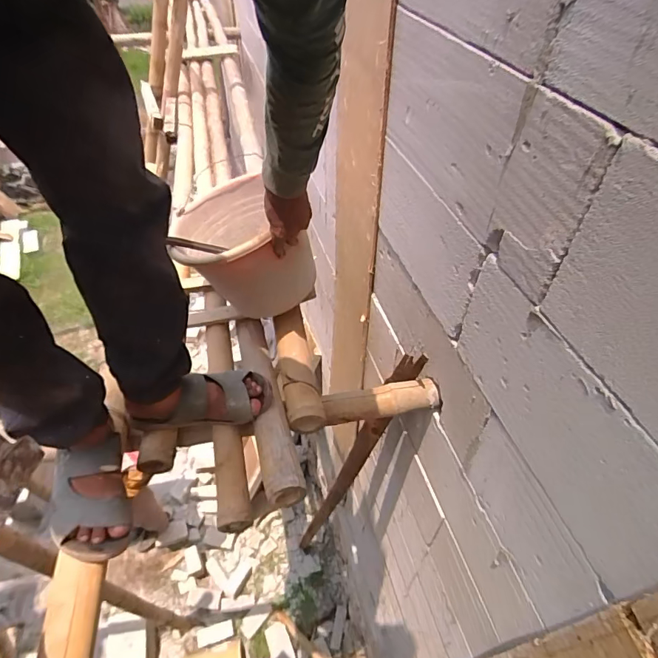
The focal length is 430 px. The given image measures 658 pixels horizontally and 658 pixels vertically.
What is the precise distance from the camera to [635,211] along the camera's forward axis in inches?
14.01

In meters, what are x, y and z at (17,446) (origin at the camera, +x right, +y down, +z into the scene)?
(-0.280, 0.105, 0.386)

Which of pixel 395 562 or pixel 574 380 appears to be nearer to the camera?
pixel 574 380

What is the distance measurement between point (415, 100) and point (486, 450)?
56.9 centimetres

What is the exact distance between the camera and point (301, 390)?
788mm

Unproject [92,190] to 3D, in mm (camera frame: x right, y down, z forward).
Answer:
(-263, -155, 479)

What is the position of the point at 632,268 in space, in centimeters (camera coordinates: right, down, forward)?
(25.8, -5.2, 36.5)

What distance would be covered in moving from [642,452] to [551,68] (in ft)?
1.213

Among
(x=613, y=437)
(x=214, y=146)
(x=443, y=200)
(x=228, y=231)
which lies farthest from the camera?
(x=214, y=146)

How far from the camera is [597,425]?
44.2 centimetres

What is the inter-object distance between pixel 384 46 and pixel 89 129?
1.676 feet

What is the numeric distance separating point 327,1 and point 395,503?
122.6 centimetres

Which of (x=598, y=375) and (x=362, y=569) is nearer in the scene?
(x=598, y=375)

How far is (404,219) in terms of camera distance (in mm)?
820

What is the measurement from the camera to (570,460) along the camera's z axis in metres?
0.492

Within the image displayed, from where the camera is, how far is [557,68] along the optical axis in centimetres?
40.7

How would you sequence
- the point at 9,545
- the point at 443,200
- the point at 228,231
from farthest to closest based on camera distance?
the point at 9,545, the point at 228,231, the point at 443,200

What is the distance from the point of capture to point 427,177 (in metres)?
0.693

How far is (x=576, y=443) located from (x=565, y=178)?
0.283m

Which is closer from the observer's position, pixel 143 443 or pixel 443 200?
pixel 443 200

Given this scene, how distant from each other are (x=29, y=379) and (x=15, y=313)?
7.7cm

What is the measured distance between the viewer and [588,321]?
1.394ft

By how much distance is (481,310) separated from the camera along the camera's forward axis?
0.615 meters
